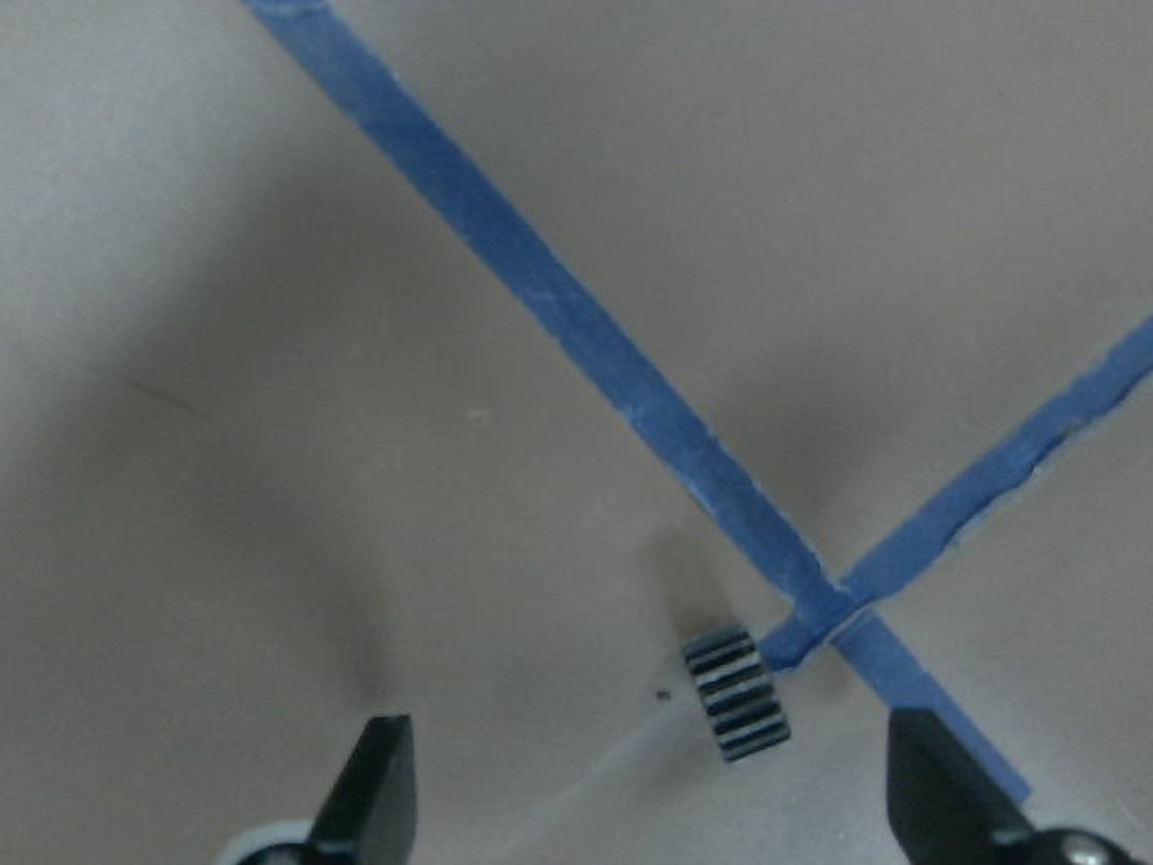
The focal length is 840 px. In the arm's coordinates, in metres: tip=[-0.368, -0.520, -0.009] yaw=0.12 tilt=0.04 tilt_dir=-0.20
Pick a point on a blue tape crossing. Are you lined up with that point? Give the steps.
Blue tape crossing: at (831, 610)
Where the gripper would land: (646, 735)
Offset right in the picture ~ 0.034 m
Offset up in the picture ~ 0.025 m
Picture right, in the arm's axes = (cos(yaw), sin(yaw)) = (cos(0.12), sin(0.12)) = (0.993, 0.120)
Picture up, in the arm's axes = (-sin(yaw), cos(yaw)) = (-0.120, 0.993)
Move = offset right * picture right + offset up * picture up = 0.034 * (0.993, 0.120) + 0.025 * (-0.120, 0.993) = (0.031, 0.029) m
Target = tip + move = (-0.368, -0.520) + (0.031, 0.029) = (-0.337, -0.491) m
Length of the move = sqrt(0.031**2 + 0.029**2) = 0.042 m
Lined up (within 0.02 m)? 0.042 >= 0.02, so no
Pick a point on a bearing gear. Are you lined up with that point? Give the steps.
Bearing gear: at (735, 696)
Where the gripper would land: (646, 735)
Offset right in the picture ~ 0.015 m
Offset up in the picture ~ 0.011 m
Picture right, in the arm's axes = (cos(yaw), sin(yaw)) = (cos(0.12), sin(0.12)) = (0.993, 0.120)
Picture up, in the arm's axes = (-sin(yaw), cos(yaw)) = (-0.120, 0.993)
Move = offset right * picture right + offset up * picture up = 0.015 * (0.993, 0.120) + 0.011 * (-0.120, 0.993) = (0.014, 0.013) m
Target = tip + move = (-0.368, -0.520) + (0.014, 0.013) = (-0.354, -0.507) m
Length of the move = sqrt(0.014**2 + 0.013**2) = 0.019 m
Lined up (within 0.02 m)? 0.019 < 0.02, so yes
